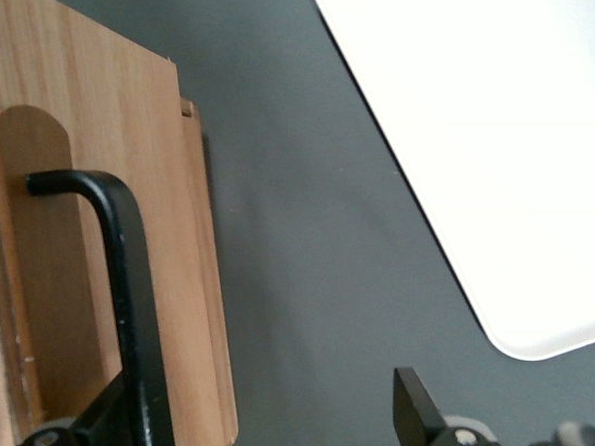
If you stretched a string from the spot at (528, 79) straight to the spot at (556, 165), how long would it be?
approximately 72 millimeters

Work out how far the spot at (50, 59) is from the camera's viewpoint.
approximately 156 millimeters

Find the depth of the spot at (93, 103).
approximately 175 millimeters

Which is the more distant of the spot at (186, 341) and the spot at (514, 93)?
the spot at (514, 93)

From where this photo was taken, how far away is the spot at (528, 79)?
approximately 334 millimeters

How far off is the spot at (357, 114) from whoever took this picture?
approximately 372 millimeters

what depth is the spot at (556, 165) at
approximately 337 millimeters

